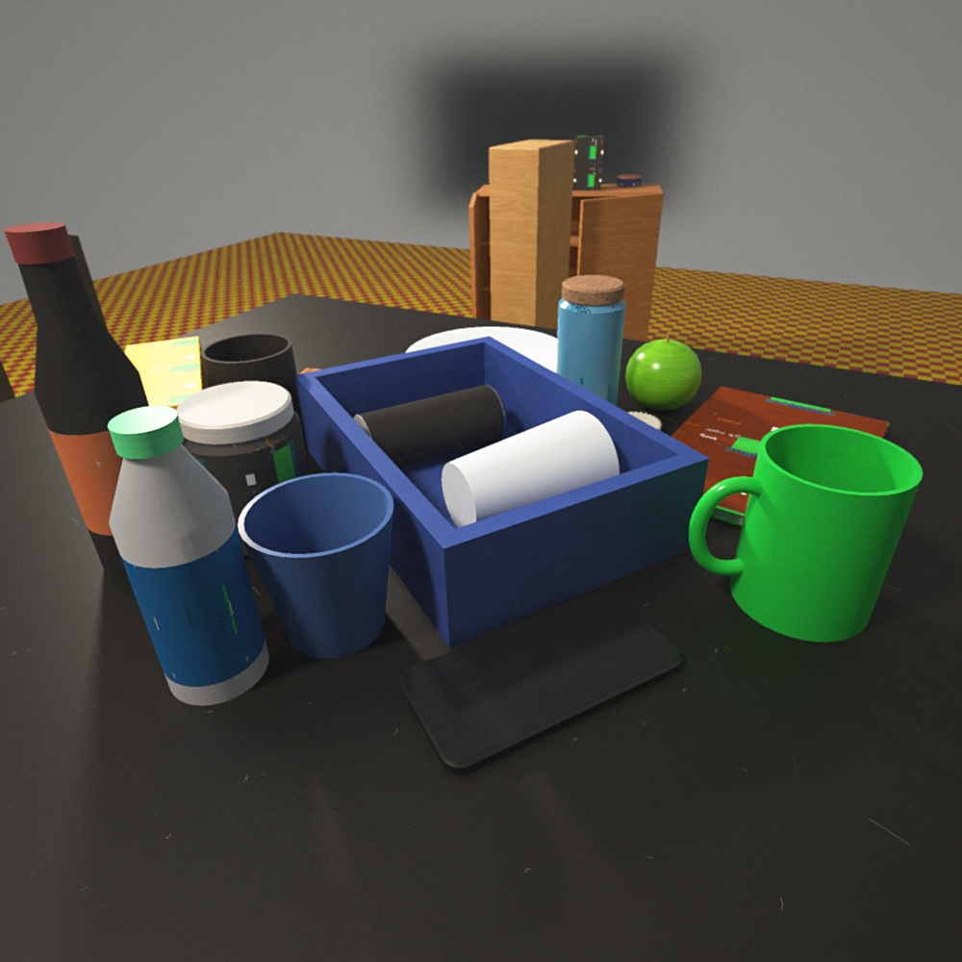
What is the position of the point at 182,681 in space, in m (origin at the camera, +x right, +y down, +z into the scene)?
(-0.163, 0.110, 0.364)

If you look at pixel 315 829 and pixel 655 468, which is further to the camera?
pixel 655 468

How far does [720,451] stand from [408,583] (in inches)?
12.31

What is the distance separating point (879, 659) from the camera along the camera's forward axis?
392 millimetres

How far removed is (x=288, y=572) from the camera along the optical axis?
0.355m

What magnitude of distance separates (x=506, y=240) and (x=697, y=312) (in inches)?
94.25

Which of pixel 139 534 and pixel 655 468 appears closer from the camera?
pixel 139 534

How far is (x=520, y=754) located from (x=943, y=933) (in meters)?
0.185

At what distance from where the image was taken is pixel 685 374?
64.8 centimetres

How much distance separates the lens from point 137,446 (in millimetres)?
304

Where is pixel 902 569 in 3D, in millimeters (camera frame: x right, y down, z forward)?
(292, 62, 462)

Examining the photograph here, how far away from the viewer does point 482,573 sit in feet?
1.287

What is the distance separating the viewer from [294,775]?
1.094ft

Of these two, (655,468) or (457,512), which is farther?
(457,512)

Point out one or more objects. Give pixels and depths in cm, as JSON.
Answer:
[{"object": "mug", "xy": [812, 530], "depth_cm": 37.1}, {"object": "bottle", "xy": [77, 377], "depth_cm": 39.6}]

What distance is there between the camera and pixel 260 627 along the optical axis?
38.6 centimetres

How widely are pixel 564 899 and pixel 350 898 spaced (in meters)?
0.090

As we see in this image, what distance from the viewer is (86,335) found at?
1.302 feet
